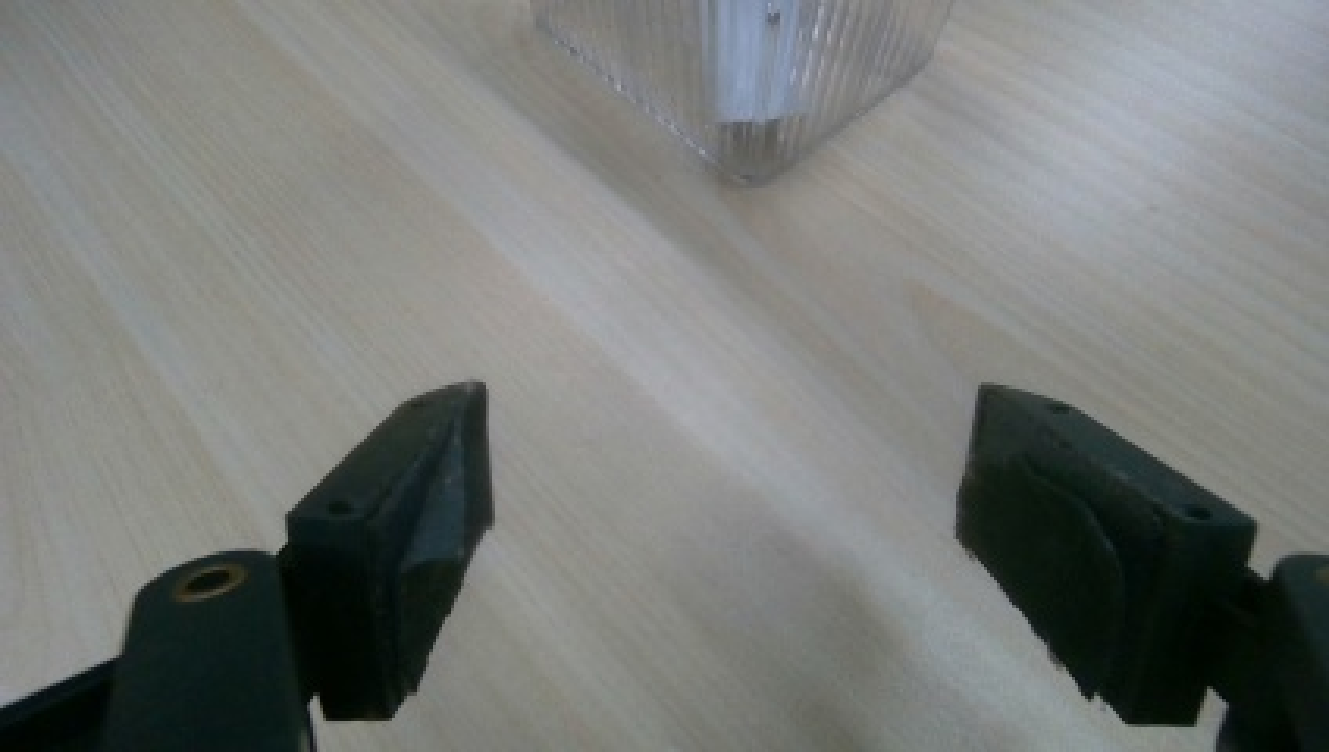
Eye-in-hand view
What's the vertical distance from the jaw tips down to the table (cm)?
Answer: The drop is 3.8 centimetres.
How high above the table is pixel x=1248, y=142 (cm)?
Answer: It's 0.0 centimetres up.
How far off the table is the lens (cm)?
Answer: The camera is at 14.3 centimetres.
